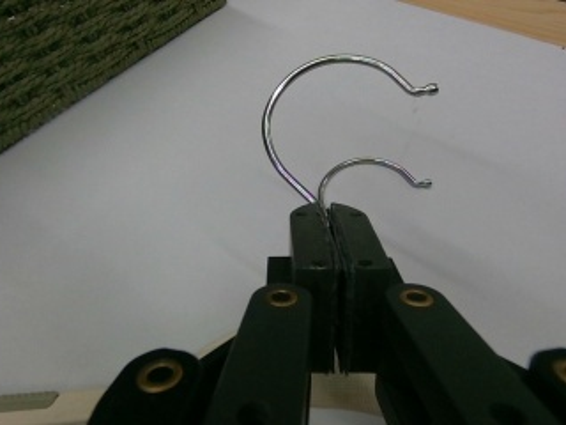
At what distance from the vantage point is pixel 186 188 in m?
0.19

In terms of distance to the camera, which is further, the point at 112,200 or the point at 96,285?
the point at 112,200

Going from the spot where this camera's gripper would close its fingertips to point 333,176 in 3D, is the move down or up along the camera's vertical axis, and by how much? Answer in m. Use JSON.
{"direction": "up", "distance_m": 0.024}

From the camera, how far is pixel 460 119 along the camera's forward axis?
0.20m

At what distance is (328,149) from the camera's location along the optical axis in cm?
19.9

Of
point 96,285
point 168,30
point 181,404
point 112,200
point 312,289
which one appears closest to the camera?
point 181,404

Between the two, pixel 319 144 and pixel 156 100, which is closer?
pixel 319 144

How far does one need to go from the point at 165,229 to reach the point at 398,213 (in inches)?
4.25

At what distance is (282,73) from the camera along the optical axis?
239mm

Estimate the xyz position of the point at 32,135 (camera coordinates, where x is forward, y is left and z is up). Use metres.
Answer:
(0.229, 0.148, 0.046)

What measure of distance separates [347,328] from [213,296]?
3.56 inches

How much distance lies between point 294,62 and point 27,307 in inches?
7.68

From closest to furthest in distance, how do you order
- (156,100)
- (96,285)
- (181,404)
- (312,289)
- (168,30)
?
(181,404)
(312,289)
(96,285)
(156,100)
(168,30)

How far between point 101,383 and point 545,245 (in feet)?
0.60

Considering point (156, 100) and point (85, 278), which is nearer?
point (85, 278)

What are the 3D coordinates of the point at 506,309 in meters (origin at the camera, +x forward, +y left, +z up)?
(0.144, -0.085, -0.037)

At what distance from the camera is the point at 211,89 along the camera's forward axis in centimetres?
23.7

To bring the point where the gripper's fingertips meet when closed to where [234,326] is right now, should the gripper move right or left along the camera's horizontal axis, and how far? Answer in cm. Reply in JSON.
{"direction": "left", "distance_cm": 3.0}

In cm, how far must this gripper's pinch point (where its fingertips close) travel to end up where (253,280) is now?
5.8

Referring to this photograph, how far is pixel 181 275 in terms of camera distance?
0.545ft

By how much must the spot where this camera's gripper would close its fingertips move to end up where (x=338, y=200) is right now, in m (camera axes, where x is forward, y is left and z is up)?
(0.068, -0.015, 0.012)

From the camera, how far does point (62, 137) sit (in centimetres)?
22.5

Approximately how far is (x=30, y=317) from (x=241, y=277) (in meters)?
0.09

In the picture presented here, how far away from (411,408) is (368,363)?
0.63 inches

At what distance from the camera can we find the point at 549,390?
0.175ft

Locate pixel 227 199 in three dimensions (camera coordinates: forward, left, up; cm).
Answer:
(18.7, 2.7, 0.6)

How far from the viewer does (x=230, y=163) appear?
20.0 cm
